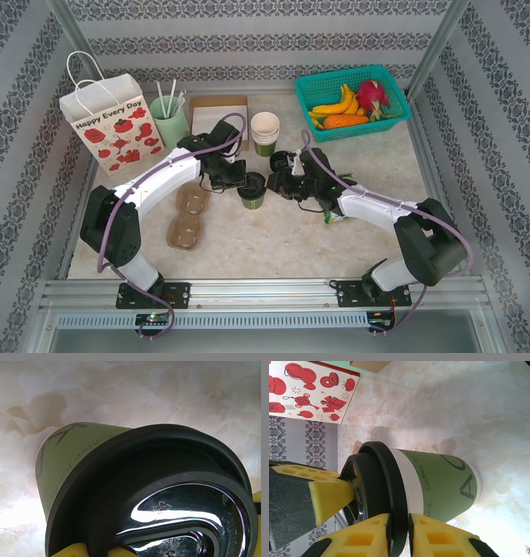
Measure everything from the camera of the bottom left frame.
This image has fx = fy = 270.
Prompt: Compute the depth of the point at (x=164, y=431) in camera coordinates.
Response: 9.4 cm

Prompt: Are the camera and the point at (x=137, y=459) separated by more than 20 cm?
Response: Nope

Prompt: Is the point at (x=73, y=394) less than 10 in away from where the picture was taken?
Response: Yep

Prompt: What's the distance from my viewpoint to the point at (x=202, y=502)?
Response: 9.6 cm

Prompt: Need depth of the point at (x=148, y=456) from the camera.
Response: 9.3 cm

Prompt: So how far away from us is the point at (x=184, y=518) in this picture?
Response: 9.4 cm

